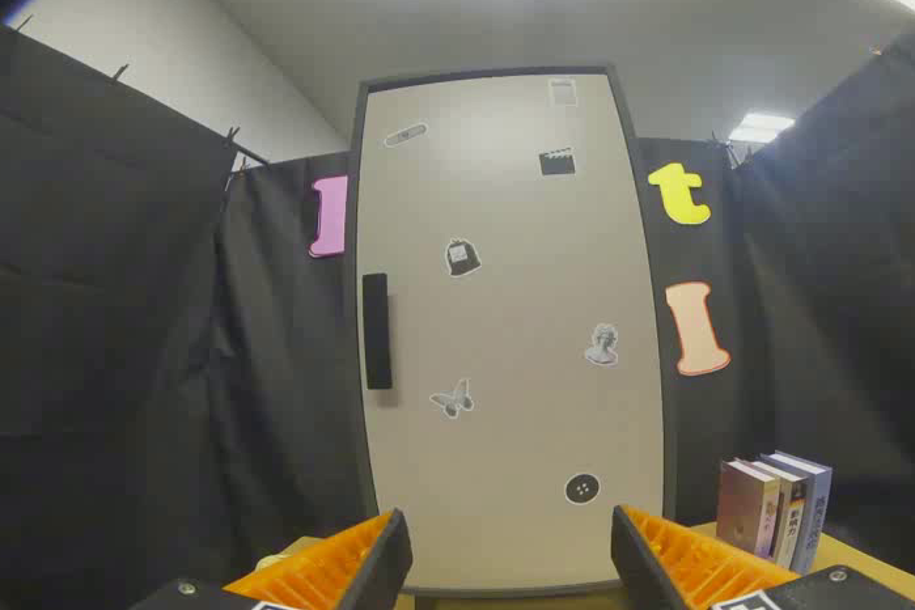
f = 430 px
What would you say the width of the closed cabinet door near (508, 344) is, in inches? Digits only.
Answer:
13.0
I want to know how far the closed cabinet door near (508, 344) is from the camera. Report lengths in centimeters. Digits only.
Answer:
46.6
